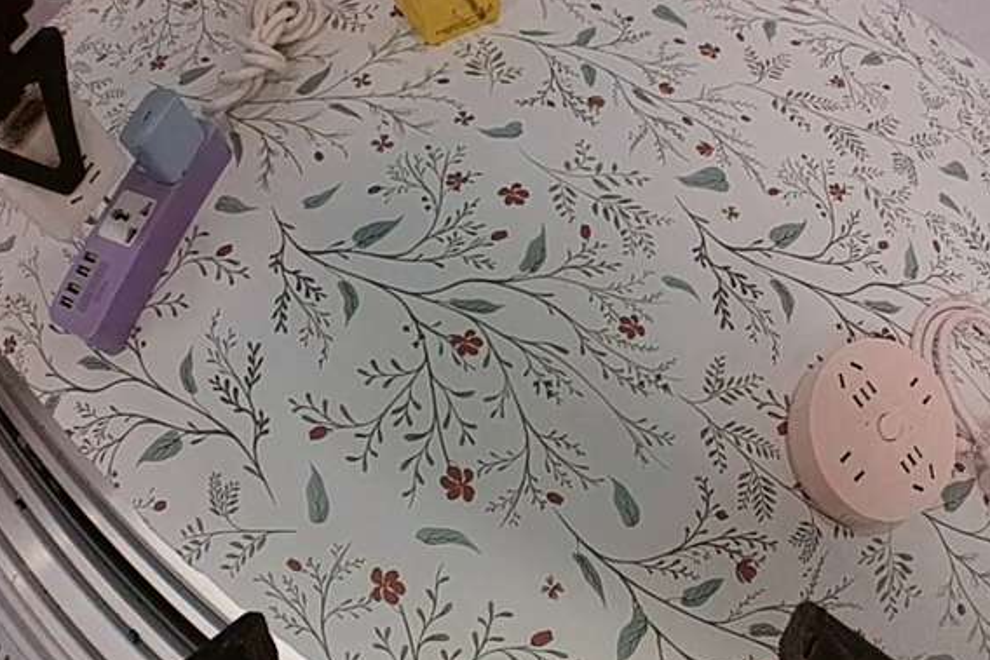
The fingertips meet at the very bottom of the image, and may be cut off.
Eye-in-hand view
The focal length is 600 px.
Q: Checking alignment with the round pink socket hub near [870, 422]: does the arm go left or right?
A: right
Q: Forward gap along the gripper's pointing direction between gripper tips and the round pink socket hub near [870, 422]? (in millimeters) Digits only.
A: 167
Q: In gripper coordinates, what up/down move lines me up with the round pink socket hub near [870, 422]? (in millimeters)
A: 63 down
